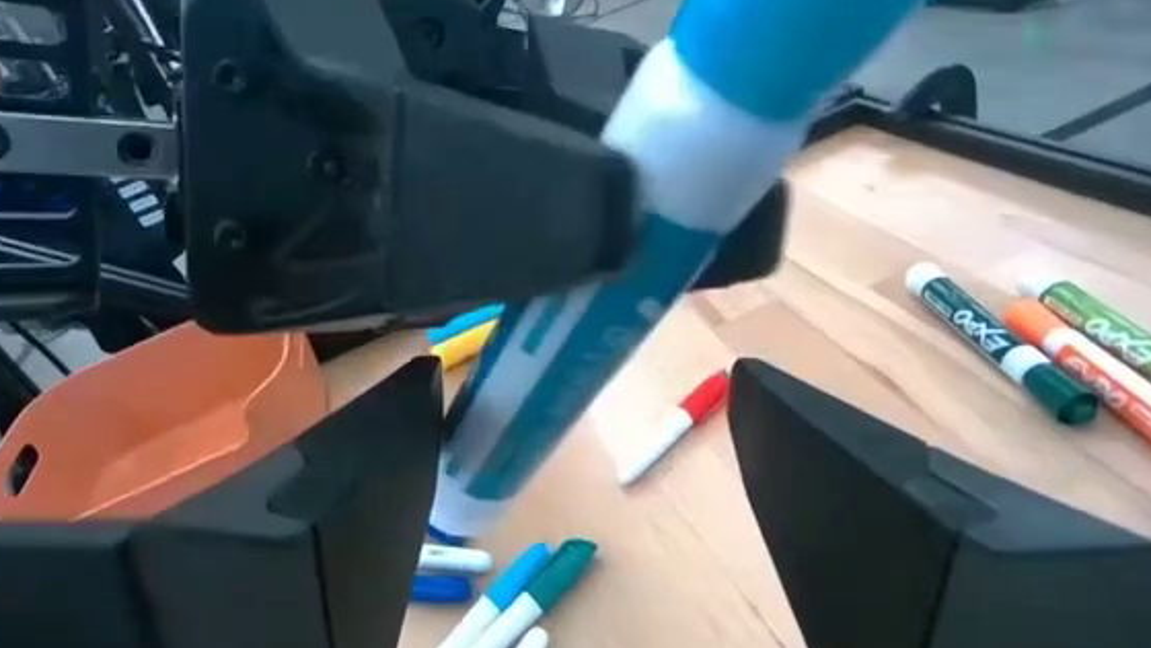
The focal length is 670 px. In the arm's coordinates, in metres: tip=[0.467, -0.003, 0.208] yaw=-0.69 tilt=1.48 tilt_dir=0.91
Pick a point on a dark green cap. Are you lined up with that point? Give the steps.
Dark green cap: at (1065, 398)
Where the gripper would land if lowered vertically: (593, 398)
Offset right in the picture ≈ 0.173 m
Offset up in the picture ≈ 0.147 m
Picture right, in the arm's axes = (cos(yaw), sin(yaw)) = (cos(-0.69), sin(-0.69)) = (0.771, -0.637)
Picture up, in the arm's axes = (-sin(yaw), cos(yaw)) = (0.637, 0.771)
Move = offset right × picture right + offset up × picture up = 0.173 × (0.771, -0.637) + 0.147 × (0.637, 0.771) = (0.227, 0.003) m
Target = tip + move = (0.467, -0.003) + (0.227, 0.003) = (0.694, 0.000) m
Distance to move = √(0.227² + 0.003²) = 0.227 m
Lined up (within 0.02 m)? 0.227 ≥ 0.02, so no
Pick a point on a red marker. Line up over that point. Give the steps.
Red marker: at (708, 393)
Where the gripper would land if lowered vertically: (593, 398)
Offset right in the picture ≈ 0.032 m
Offset up in the picture ≈ 0.213 m
Picture right, in the arm's axes = (cos(yaw), sin(yaw)) = (cos(-0.69), sin(-0.69)) = (0.771, -0.637)
Picture up, in the arm's axes = (-sin(yaw), cos(yaw)) = (0.637, 0.771)
Move = offset right × picture right + offset up × picture up = 0.032 × (0.771, -0.637) + 0.213 × (0.637, 0.771) = (0.160, 0.144) m
Target = tip + move = (0.467, -0.003) + (0.160, 0.144) = (0.627, 0.141) m
Distance to move = √(0.160² + 0.144²) = 0.215 m
Lined up before the move (within 0.02 m)? 0.215 ≥ 0.02, so no
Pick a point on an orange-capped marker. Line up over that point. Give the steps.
Orange-capped marker: at (1133, 398)
Where the gripper would land if lowered vertically: (593, 398)
Offset right in the picture ≈ 0.195 m
Offset up in the picture ≈ 0.140 m
Picture right, in the arm's axes = (cos(yaw), sin(yaw)) = (cos(-0.69), sin(-0.69)) = (0.771, -0.637)
Picture up, in the arm's axes = (-sin(yaw), cos(yaw)) = (0.637, 0.771)
Move = offset right × picture right + offset up × picture up = 0.195 × (0.771, -0.637) + 0.140 × (0.637, 0.771) = (0.240, -0.016) m
Target = tip + move = (0.467, -0.003) + (0.240, -0.016) = (0.707, -0.019) m
Distance to move = √(0.240² + (-0.016)²) = 0.241 m
Lined up before the move (within 0.02 m)? 0.241 ≥ 0.02, so no
